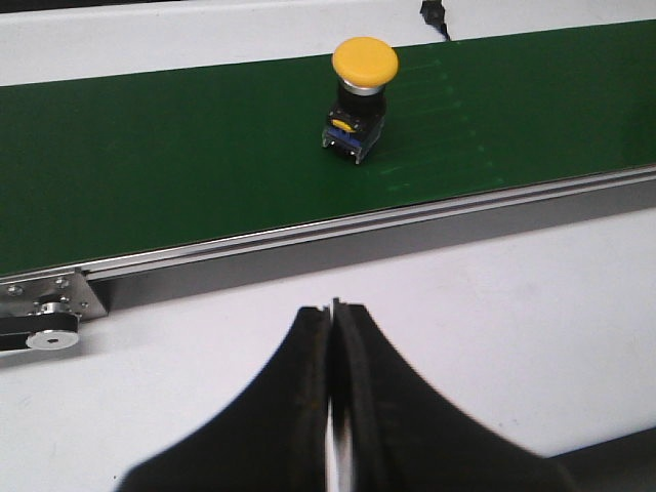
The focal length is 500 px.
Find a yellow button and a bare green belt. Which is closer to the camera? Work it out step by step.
Yellow button: pixel (365, 62), depth ≈ 28.8 cm
Bare green belt: pixel (124, 164), depth ≈ 32.9 cm
Comparison: 28.8 < 32.9
Closer: yellow button
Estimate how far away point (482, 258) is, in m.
0.394
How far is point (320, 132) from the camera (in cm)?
35.7
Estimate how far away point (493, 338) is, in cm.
36.0
